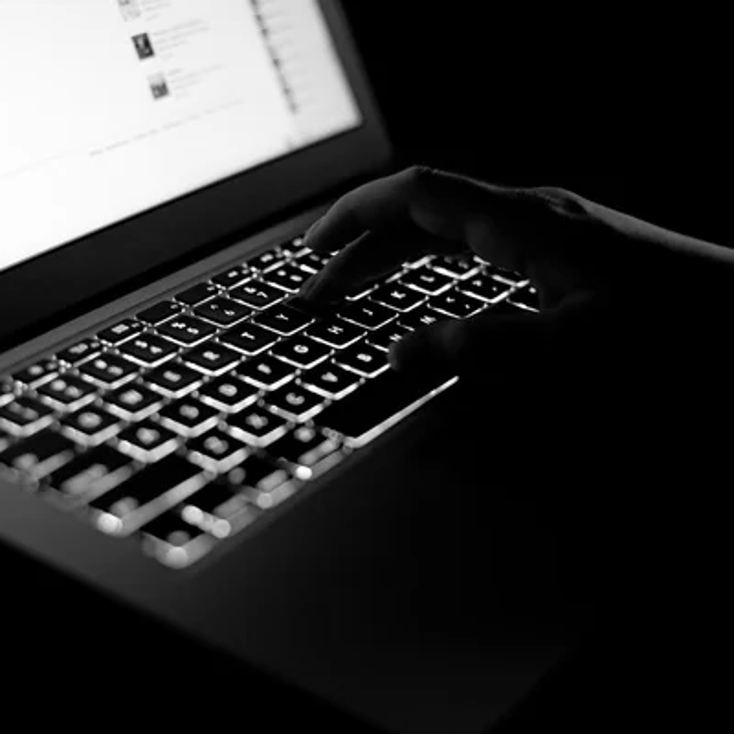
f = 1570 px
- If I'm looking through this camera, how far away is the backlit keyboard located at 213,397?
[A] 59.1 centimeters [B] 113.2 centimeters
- A
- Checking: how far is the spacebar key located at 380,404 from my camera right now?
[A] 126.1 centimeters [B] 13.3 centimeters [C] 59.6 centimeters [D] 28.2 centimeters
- C
